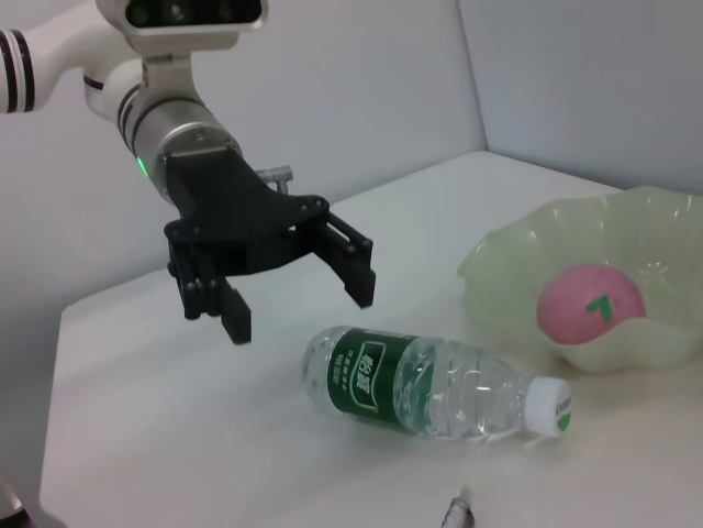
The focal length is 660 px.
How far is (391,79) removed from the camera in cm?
89.1

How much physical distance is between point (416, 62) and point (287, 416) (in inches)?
22.38

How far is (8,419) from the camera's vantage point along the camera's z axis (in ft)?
2.858

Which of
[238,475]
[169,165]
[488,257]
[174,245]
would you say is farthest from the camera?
[488,257]

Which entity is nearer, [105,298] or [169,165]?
[169,165]

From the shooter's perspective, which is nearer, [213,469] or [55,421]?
[213,469]

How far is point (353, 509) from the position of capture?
38.9cm

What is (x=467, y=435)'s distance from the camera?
15.90 inches

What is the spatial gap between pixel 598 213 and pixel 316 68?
1.474 ft

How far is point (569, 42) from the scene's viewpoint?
711 mm

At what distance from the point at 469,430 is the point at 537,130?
1.722ft

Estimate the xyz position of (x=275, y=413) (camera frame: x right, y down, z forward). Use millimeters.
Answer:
(-63, 110, 500)

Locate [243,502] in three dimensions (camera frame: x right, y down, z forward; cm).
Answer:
(-7.3, 14.8, 42.1)

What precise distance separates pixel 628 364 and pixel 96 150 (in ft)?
2.133

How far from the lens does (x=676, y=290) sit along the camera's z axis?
50.2cm

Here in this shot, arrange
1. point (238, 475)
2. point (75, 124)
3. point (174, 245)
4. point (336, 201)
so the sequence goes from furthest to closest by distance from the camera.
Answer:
point (336, 201) > point (75, 124) > point (238, 475) > point (174, 245)

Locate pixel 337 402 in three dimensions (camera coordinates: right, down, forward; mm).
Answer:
(-14, 91, 443)

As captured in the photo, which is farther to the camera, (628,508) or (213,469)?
(213,469)

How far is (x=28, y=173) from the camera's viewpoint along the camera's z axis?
786 mm

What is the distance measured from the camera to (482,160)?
91.9 centimetres

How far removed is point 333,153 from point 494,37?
9.93 inches

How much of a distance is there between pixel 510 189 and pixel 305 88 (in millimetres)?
293

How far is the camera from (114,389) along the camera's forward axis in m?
0.596
